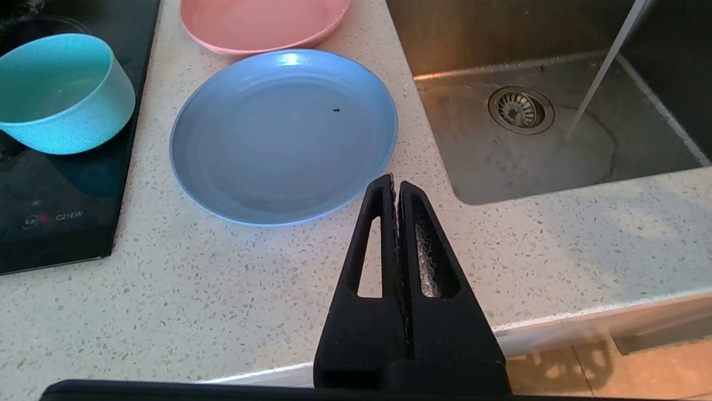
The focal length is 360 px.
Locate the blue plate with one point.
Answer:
(283, 133)

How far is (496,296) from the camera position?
27.0cm

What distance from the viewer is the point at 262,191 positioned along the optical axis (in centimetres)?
31.5

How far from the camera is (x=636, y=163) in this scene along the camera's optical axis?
1.926ft

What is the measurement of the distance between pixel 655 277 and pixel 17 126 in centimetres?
51.3

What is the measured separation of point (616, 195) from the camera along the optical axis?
0.308m

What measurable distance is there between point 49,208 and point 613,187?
49.7 centimetres

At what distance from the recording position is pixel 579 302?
26.5cm

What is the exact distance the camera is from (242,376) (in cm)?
24.8

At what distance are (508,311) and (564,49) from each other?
2.126 feet

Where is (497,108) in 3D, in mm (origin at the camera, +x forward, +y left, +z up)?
(659, -260, 181)

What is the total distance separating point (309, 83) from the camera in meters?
0.368

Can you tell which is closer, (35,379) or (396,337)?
(396,337)

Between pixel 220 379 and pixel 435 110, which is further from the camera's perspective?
pixel 435 110

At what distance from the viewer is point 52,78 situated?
0.351 meters

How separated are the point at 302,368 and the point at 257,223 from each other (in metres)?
0.109

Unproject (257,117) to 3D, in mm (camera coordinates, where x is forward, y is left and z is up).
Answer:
(354, 98, 87)

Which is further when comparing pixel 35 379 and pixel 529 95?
pixel 529 95
